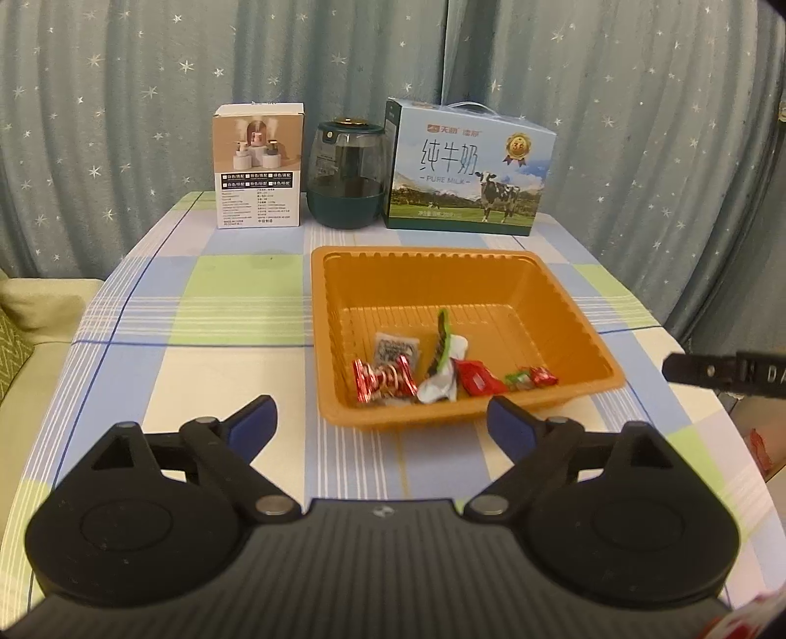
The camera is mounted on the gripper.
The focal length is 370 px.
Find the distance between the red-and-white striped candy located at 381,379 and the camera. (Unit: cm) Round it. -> roughly 29 cm
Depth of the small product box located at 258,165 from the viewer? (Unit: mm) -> roughly 493 mm
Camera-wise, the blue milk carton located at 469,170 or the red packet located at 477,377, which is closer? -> the red packet
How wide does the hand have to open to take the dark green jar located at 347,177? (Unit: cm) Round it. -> roughly 11 cm
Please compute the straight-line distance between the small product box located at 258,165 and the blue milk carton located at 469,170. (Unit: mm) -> roughly 331 mm
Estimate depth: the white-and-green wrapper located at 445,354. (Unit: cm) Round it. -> roughly 33 cm
